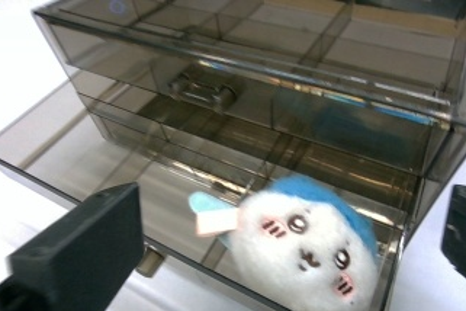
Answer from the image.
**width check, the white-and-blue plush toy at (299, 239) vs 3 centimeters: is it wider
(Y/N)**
Y

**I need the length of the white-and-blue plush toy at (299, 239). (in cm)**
Physically, the white-and-blue plush toy at (299, 239) is about 8.3 centimeters in length.

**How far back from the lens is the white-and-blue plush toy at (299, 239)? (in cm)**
The camera is separated from the white-and-blue plush toy at (299, 239) by 11.7 centimeters.

